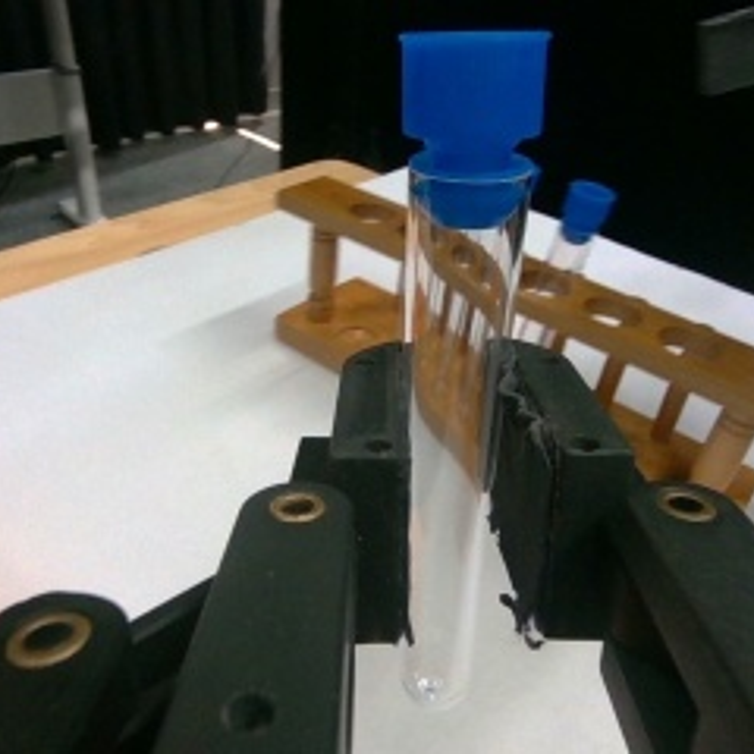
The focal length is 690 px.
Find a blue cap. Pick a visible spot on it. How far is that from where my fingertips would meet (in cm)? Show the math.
Where the fingertips would meet: at (444, 423), depth ≈ 11.4 cm
Blue cap: at (472, 76), depth ≈ 6.3 cm
Forward = object depth − fingertip depth = 6.3 − 11.4 = -5.1 cm
Right of the fingertips ≈ -0.2 cm
Down from the fingertips ≈ -3.5 cm
Straight-line distance = √(forward² + right² + down²) = √((-5.1)² + (-0.2)² + (-3.5)²) = 6.2 cm
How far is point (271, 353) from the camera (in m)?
0.366
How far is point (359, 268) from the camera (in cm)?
45.0
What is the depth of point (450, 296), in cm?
7.5
